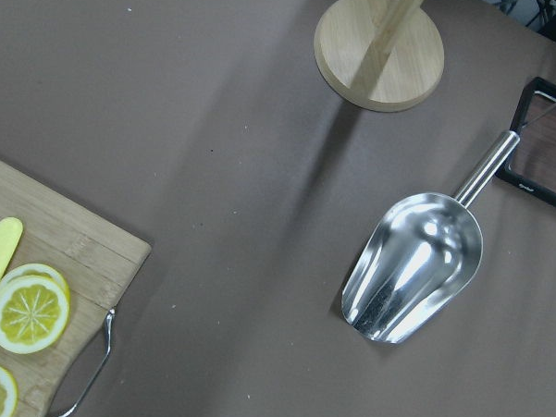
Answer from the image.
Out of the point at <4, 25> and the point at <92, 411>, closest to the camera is the point at <92, 411>.
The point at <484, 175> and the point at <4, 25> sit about 50.3 cm from each other.
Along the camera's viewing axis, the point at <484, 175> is 40.2 cm out.
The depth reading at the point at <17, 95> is 42.1 cm.
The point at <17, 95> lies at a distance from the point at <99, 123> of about 8.5 cm.
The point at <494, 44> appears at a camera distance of 50.7 cm.
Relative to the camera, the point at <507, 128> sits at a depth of 48.0 cm.
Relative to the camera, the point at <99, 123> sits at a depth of 42.4 cm.
